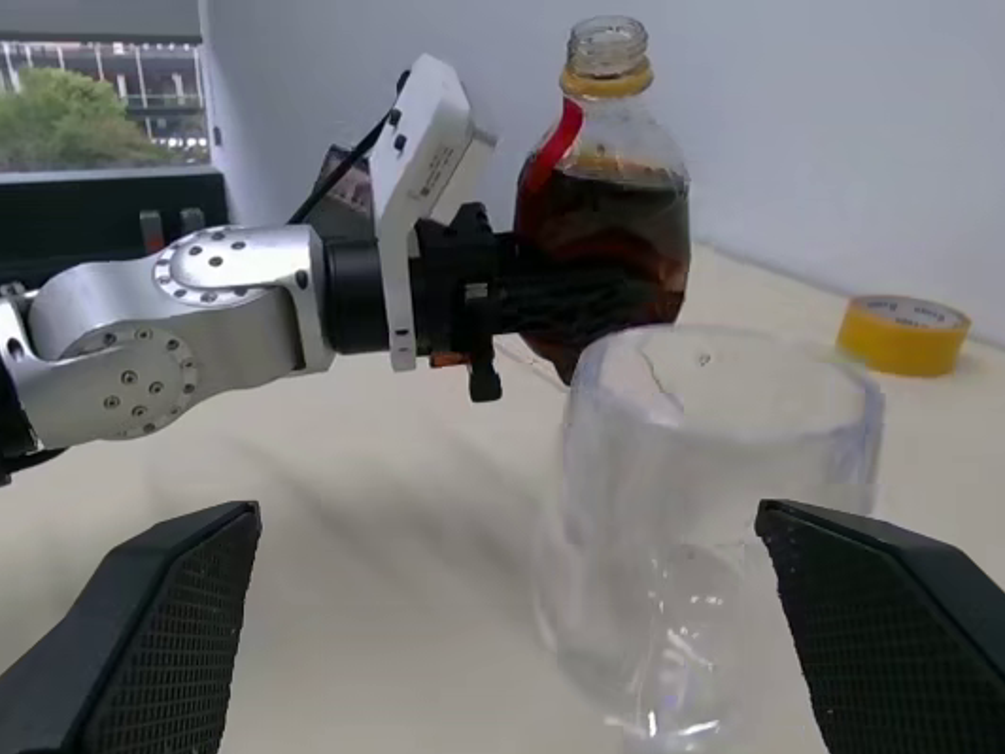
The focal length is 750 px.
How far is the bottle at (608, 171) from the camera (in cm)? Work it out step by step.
Real span: about 5.8 cm
Opposite edges: (522, 171), (684, 171)
Apparent span = 684 - 522 = 162 px
Depth = focal length * real span / apparent span = 750 * 5.8 / 162 = 26.9 cm
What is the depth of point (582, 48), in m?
0.244
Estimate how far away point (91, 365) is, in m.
0.266
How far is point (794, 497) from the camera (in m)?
0.135
